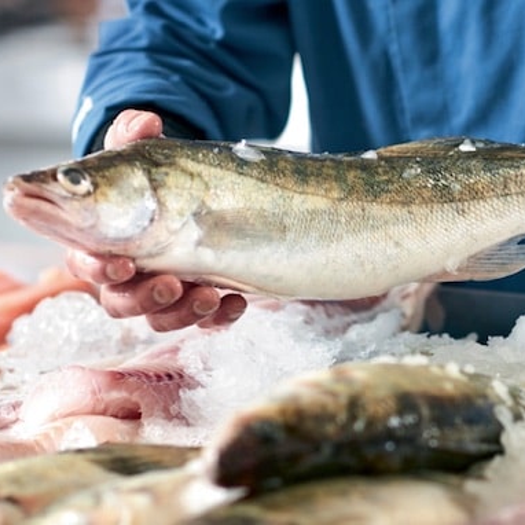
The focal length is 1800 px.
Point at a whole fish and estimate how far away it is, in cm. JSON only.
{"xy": [307, 215], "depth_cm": 108.2}
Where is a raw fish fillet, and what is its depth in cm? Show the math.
Pixel: (112, 389)
Edge pixels: (22, 404), (194, 378)
Apparent size = √((194 − 22)² + (404 − 378)²) = 174 px
Actual size ≈ 10.3 cm
Distance = focal length × actual size / apparent size = 1800 × 10.3 / 174 = 106.6 cm
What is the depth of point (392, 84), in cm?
148.4
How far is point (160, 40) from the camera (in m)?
1.49
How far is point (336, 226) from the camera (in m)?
1.09
